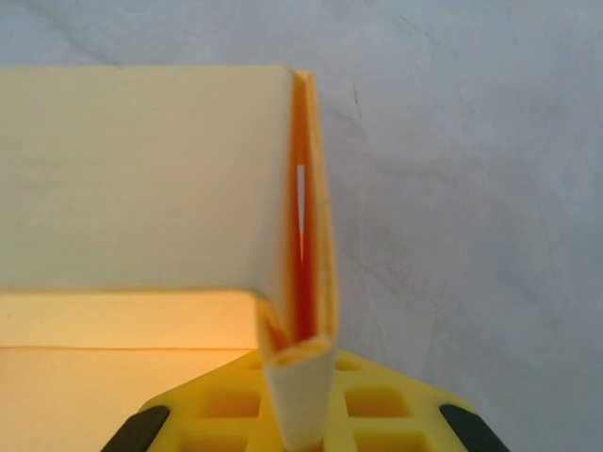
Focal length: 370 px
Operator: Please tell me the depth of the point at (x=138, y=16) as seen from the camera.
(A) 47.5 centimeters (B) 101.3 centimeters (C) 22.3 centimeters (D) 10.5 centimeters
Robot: C
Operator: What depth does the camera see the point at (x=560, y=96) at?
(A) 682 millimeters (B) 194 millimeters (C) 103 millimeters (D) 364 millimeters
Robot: B
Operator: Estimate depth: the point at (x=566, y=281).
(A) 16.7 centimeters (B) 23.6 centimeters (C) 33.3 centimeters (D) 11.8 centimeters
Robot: A
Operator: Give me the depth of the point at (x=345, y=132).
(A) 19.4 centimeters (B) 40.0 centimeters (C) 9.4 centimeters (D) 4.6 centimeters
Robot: A
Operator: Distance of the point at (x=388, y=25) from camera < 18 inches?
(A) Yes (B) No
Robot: A
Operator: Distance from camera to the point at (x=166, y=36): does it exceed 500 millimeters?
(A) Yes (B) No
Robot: B
